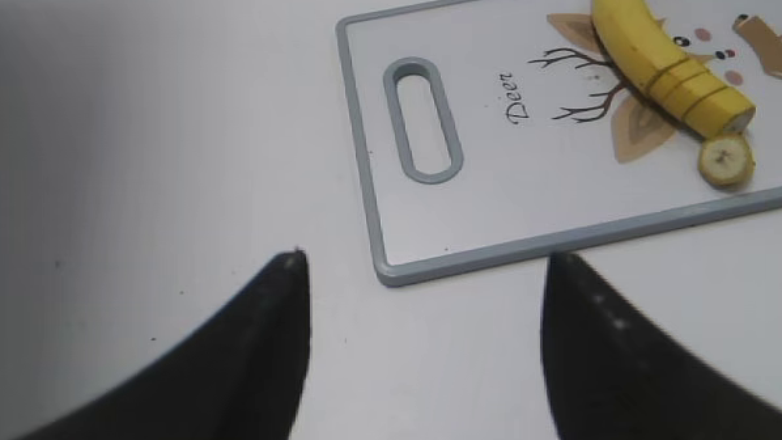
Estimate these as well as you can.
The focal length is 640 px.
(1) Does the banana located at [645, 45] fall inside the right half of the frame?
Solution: yes
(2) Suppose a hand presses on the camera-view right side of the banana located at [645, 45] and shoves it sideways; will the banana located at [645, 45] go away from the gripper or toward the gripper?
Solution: toward the gripper
